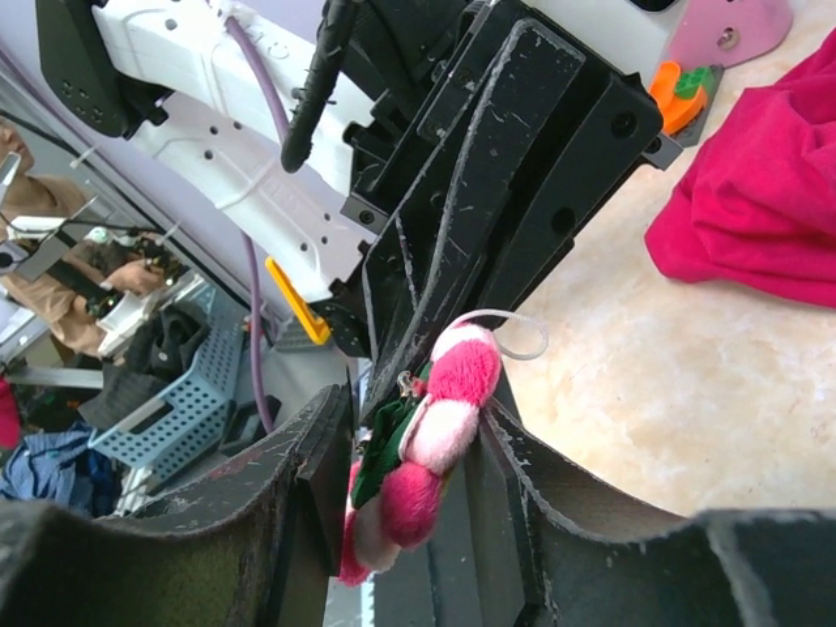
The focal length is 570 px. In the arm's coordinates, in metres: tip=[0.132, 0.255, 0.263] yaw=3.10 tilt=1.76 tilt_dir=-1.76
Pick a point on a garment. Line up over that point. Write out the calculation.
Garment: at (815, 212)
Spot straight below the gripper: (403, 395)
Gap right in the picture ≈ 0.181 m
Gap up in the picture ≈ 0.209 m
Picture right, in the arm's axes = (cos(yaw), sin(yaw)) = (cos(3.10), sin(3.10)) = (-0.999, 0.042)
Picture up, in the arm's axes = (-sin(yaw), cos(yaw)) = (-0.042, -0.999)
Move = gap right × picture right + gap up × picture up = 0.181 × (-0.999, 0.042) + 0.209 × (-0.042, -0.999) = (-0.190, -0.201) m
Goal = tip + move = (0.132, 0.255) + (-0.190, -0.201) = (-0.058, 0.054) m
Distance to move = √((-0.190)² + (-0.201)²) = 0.277 m
Lined up before the move (within 0.02 m)? 0.277 ≥ 0.02, so no
